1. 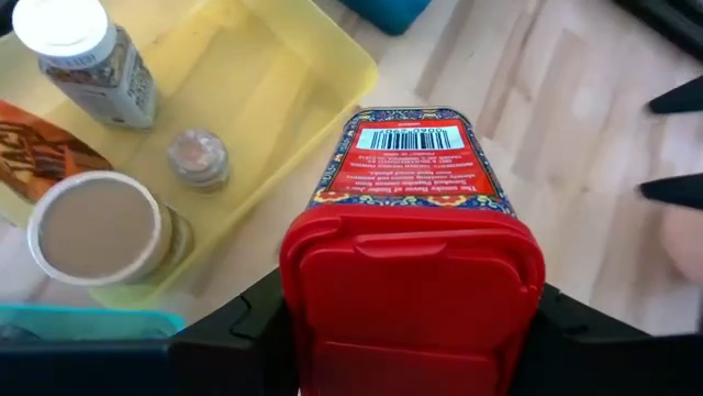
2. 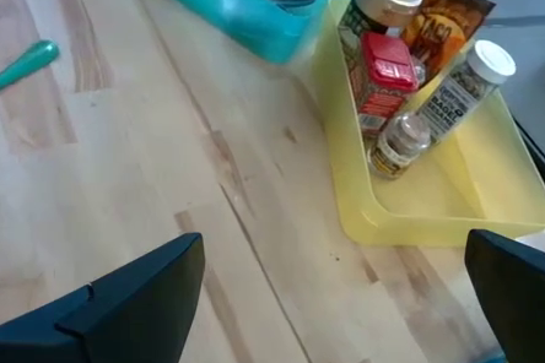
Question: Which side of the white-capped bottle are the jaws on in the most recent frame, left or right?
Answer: left

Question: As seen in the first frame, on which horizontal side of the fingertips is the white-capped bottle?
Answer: left

